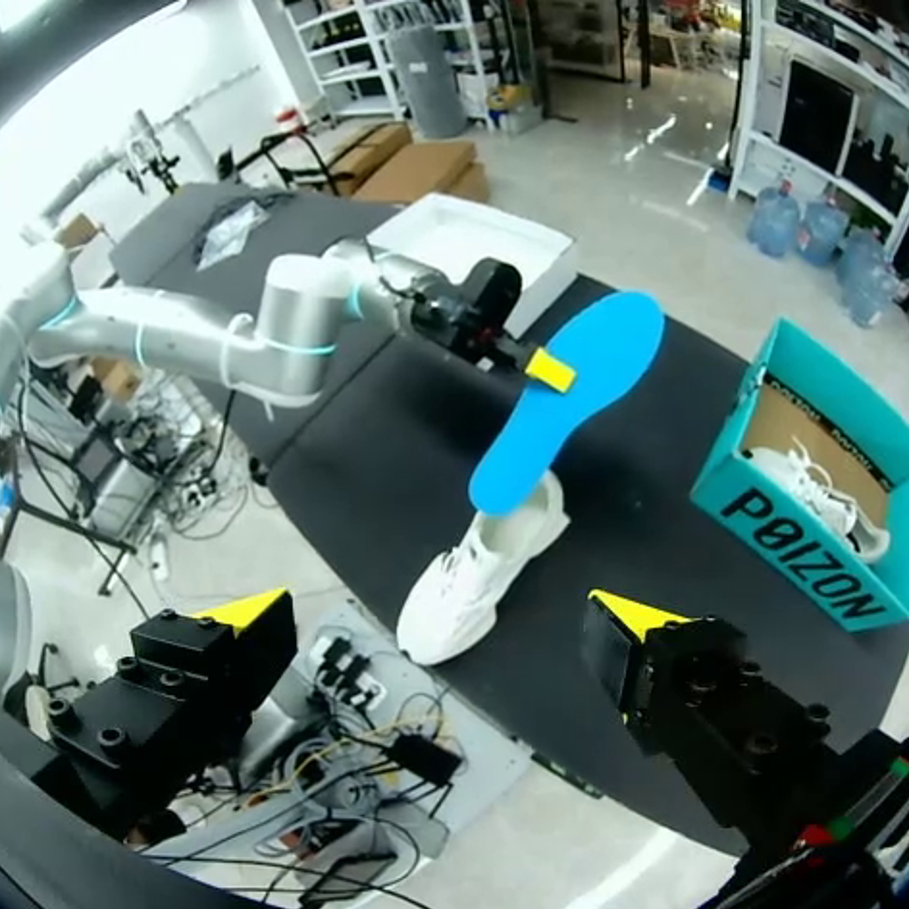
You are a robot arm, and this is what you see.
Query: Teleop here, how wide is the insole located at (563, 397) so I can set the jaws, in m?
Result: 0.071 m
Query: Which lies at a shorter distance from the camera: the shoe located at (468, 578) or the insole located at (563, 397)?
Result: The insole
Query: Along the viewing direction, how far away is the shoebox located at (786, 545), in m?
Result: 0.385 m
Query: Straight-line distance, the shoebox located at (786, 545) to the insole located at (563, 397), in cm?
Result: 38.5 cm
